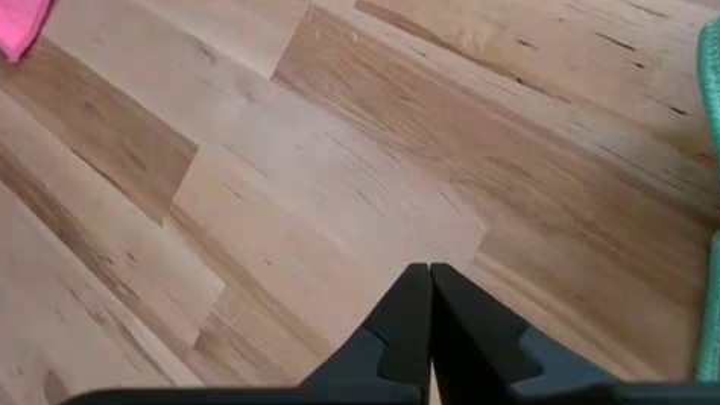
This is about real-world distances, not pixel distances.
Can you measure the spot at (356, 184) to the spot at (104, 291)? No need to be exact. 15 cm
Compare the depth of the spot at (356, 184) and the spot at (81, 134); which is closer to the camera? The spot at (356, 184)
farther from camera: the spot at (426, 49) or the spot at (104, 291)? The spot at (104, 291)
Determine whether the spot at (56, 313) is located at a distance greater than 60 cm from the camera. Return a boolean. False
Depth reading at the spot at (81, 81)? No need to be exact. 28 cm
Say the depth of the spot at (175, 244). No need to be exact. 24 cm
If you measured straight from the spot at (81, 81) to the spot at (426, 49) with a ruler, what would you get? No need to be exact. 20 cm
